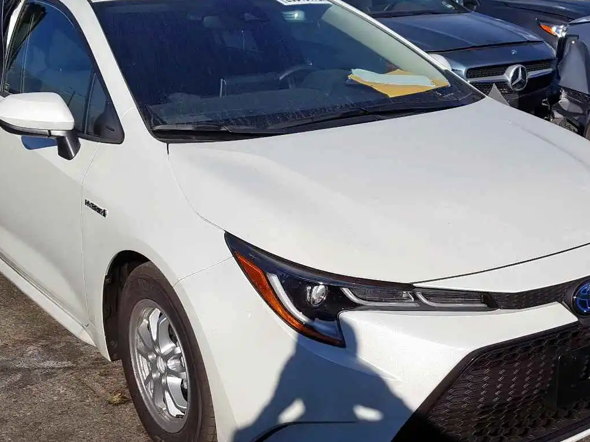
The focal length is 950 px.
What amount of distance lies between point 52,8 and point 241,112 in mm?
1093

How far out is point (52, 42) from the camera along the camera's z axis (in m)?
4.11

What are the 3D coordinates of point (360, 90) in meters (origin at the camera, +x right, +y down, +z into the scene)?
(0.27, -0.55, 3.98)

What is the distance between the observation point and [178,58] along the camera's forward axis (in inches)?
149

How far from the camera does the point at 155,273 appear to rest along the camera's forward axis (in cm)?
313

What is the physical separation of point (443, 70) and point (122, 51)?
1.52 m

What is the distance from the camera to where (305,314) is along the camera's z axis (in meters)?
2.74

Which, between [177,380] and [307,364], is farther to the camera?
[177,380]

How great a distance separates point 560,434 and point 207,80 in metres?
1.89

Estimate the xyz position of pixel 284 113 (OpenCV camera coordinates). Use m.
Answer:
(-0.04, -0.42, 3.69)

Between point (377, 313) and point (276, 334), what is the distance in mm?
297

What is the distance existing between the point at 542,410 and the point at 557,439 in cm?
11

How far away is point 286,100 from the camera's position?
3.80m

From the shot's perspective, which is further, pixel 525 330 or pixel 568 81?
pixel 568 81

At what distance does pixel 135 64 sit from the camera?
12.1 feet

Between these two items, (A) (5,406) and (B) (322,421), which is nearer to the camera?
(B) (322,421)

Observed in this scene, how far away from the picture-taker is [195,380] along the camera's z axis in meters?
3.02

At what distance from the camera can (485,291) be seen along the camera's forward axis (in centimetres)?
273

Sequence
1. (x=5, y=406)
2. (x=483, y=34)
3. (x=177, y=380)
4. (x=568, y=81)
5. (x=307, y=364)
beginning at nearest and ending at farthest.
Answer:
(x=307, y=364) < (x=177, y=380) < (x=5, y=406) < (x=568, y=81) < (x=483, y=34)

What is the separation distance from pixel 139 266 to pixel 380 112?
118 cm

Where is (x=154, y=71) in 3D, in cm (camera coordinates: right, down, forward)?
(-54, -58, 369)

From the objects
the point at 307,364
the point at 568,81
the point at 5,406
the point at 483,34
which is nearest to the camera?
the point at 307,364

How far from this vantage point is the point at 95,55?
12.2ft
